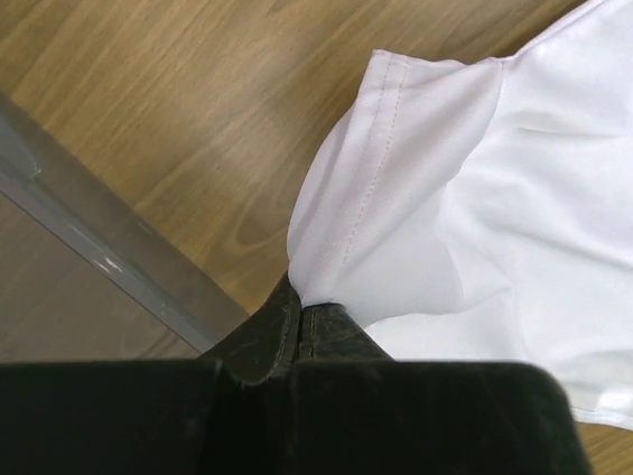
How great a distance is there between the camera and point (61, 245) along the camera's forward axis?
0.268 metres

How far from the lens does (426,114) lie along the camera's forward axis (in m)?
0.205

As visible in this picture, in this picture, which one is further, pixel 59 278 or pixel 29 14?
pixel 59 278

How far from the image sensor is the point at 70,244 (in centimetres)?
17.2

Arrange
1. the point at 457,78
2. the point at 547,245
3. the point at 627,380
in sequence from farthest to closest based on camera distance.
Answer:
the point at 627,380 → the point at 547,245 → the point at 457,78

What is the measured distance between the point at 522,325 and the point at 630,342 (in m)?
0.083

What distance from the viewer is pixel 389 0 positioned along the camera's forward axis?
21.4 cm

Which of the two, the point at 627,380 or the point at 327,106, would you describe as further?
the point at 627,380

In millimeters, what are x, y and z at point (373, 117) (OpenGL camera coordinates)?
(27, 56, -204)

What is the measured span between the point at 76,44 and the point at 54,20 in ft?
0.047

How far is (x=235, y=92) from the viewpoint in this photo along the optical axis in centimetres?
23.3

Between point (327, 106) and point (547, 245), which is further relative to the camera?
point (547, 245)

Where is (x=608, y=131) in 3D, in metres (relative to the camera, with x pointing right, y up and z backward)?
(0.156, 0.057, -0.228)

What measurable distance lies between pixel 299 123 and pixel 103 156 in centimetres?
11.2

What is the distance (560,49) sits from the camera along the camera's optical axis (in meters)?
0.213

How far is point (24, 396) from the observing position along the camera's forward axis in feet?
0.111

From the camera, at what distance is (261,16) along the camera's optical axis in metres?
0.218

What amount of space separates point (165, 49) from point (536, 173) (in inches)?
8.22

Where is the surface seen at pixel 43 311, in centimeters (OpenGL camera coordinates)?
(-17.8, -4.8, -28.7)

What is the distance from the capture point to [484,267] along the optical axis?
0.828ft

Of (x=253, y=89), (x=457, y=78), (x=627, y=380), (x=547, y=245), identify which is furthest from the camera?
(x=627, y=380)

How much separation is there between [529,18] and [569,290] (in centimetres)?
16.3

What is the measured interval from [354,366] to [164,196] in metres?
0.241
